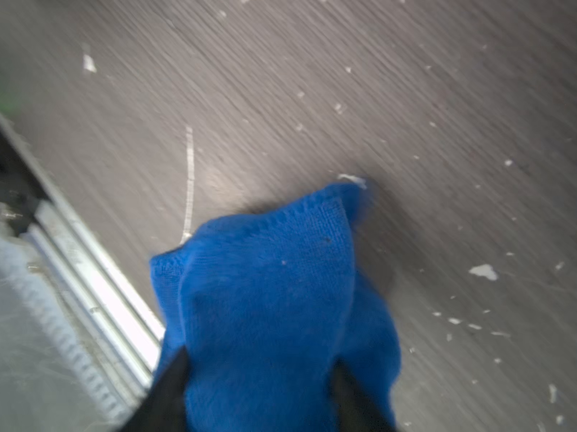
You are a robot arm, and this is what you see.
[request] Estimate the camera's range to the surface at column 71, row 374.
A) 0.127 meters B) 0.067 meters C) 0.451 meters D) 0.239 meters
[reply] D
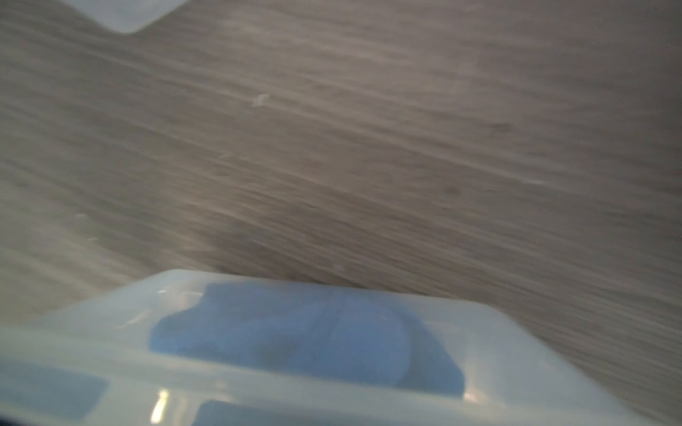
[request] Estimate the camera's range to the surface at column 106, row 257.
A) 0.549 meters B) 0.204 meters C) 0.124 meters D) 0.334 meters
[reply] C
